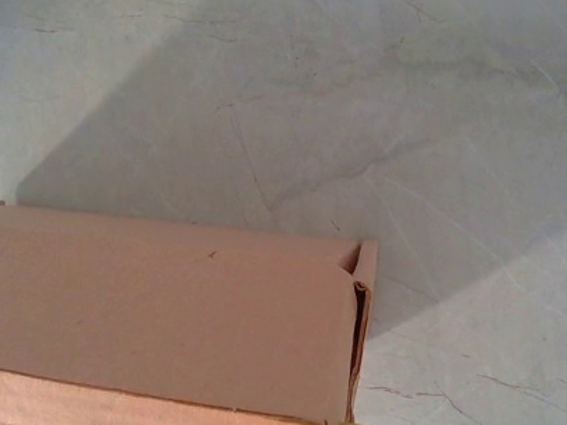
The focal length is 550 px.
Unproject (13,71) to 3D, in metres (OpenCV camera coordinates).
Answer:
(-0.107, -0.056, 0.230)

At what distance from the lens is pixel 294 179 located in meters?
0.209

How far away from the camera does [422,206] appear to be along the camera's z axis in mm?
199

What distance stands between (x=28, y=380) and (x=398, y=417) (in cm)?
14.3

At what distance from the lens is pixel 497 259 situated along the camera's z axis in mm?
194

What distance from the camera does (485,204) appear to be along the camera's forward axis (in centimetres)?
19.4

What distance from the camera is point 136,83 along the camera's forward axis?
0.721 feet

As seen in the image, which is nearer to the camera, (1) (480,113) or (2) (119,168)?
(1) (480,113)

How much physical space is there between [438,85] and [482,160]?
1.21 inches

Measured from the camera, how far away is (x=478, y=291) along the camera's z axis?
0.644 ft

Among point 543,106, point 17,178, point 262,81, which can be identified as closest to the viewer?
point 543,106

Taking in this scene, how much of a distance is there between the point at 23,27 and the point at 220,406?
0.637ft

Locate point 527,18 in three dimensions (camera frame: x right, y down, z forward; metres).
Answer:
(0.085, -0.067, 0.189)

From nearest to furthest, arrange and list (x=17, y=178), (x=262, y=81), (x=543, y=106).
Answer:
(x=543, y=106) → (x=262, y=81) → (x=17, y=178)

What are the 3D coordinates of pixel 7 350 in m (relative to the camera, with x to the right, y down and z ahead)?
(-0.054, 0.027, 0.110)

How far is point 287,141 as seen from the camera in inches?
8.21

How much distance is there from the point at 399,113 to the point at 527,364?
0.104m

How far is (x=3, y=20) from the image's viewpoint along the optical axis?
230 mm

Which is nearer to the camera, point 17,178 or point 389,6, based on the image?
point 389,6

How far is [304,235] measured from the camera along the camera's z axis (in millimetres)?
209

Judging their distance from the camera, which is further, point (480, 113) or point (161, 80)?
point (161, 80)

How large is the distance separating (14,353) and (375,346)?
0.132 meters

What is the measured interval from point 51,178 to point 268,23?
106mm
